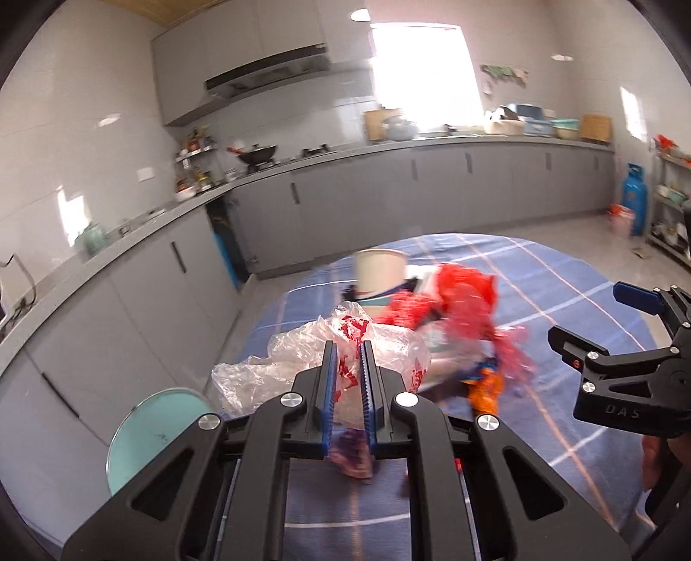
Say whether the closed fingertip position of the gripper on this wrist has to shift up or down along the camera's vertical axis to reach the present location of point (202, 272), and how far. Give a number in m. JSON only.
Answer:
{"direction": "up", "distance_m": 0.090}

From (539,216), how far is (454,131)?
1.06m

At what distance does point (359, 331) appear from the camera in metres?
0.14

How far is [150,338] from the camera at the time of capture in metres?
0.73

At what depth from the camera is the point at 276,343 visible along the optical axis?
140 millimetres

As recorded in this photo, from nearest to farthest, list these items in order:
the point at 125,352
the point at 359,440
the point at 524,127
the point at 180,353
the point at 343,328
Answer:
the point at 343,328
the point at 359,440
the point at 125,352
the point at 180,353
the point at 524,127

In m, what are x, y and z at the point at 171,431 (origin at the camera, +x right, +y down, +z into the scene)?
(-0.286, 0.243, 0.319)

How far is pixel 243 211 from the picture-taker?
171.3 cm

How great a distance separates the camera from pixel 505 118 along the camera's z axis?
59.67 inches

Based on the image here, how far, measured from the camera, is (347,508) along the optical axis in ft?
0.48

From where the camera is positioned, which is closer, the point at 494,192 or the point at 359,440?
the point at 359,440

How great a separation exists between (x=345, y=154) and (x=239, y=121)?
3.644ft

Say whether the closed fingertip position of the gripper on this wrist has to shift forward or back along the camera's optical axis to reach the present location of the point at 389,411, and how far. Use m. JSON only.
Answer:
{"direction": "back", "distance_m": 0.055}

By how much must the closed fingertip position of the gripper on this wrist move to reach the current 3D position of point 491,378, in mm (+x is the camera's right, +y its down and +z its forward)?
(133, 52, 75)

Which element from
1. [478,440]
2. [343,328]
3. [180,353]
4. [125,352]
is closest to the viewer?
[478,440]

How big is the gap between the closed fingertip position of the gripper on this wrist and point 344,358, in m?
0.003

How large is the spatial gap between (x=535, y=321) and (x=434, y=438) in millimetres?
309

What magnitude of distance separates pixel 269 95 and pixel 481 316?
2379 millimetres

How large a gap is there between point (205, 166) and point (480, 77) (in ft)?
8.89

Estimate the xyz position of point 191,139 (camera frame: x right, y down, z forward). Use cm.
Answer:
(-132.8, -124.3, 176.1)

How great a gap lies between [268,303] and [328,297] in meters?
1.32

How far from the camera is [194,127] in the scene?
1810 mm

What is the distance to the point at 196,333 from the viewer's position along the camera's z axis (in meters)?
1.04

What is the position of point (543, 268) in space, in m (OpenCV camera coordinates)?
(0.337, -0.026, 0.361)

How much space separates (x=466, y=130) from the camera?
6.329 ft

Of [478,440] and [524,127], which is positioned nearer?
[478,440]
